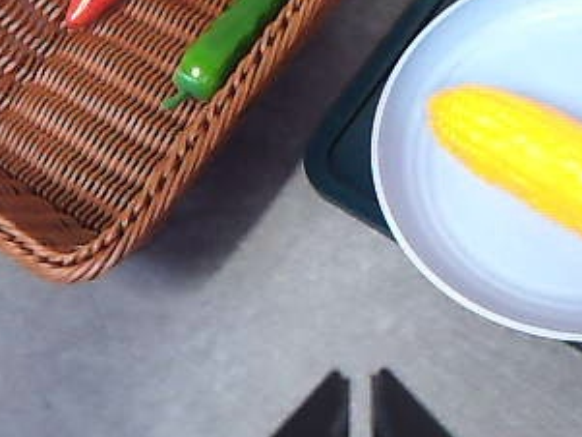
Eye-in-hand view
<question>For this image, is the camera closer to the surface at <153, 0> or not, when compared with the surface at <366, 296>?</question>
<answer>no</answer>
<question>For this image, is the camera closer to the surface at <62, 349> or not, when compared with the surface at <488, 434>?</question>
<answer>no</answer>
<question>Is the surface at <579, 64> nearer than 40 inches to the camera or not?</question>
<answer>yes</answer>
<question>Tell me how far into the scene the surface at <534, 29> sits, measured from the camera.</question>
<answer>Depth: 17 inches.</answer>
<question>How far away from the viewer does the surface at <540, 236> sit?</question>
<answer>Approximately 16 inches.</answer>
